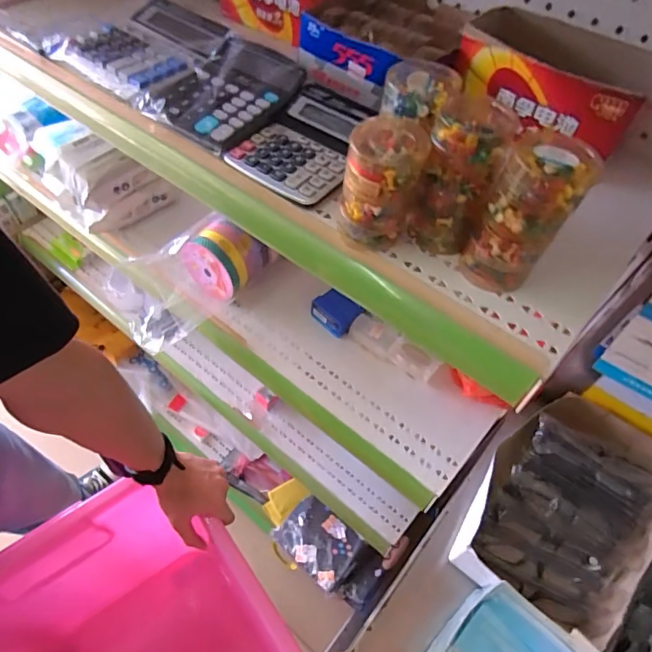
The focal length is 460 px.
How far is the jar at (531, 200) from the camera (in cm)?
35.7
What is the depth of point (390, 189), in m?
0.364
